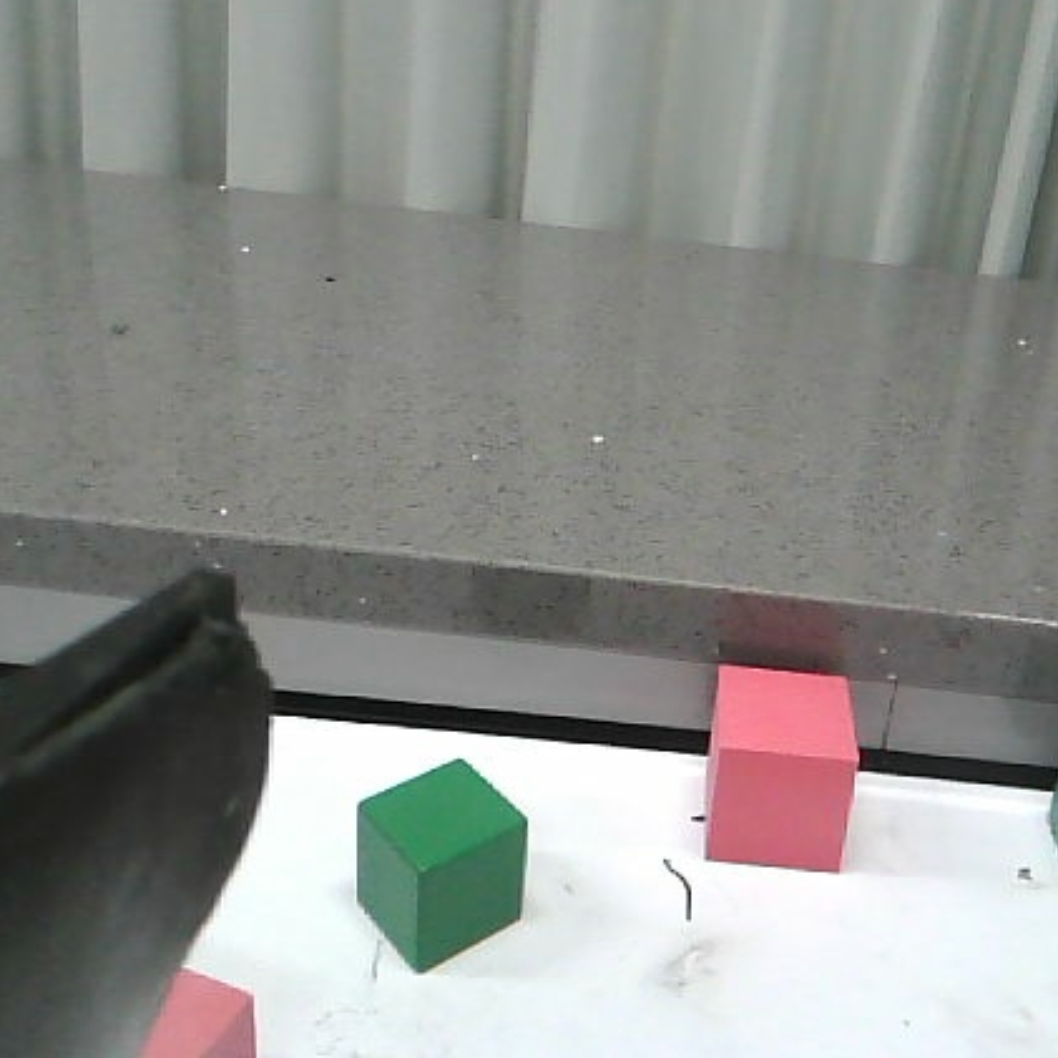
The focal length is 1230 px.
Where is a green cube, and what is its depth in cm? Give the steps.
Pixel: (438, 838)
Edges: (360, 902), (524, 820)
Size in the image = sqrt((524 - 360)^2 + (902 - 820)^2) = 183 px
Actual size ≈ 7.4 cm
Distance from the camera = focal length * actual size / size in the image = 1230 * 7.4 / 183 = 49.7 cm
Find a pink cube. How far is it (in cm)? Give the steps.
Pixel: (785, 757)
Edges: (773, 863), (791, 675)
Size in the image = sqrt((791 - 773)^2 + (863 - 675)^2) = 189 px
Actual size ≈ 7.9 cm
Distance from the camera = focal length * actual size / size in the image = 1230 * 7.9 / 189 = 51.4 cm
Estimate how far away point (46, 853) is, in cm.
7.2
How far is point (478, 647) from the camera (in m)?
0.589
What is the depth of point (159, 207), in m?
1.053
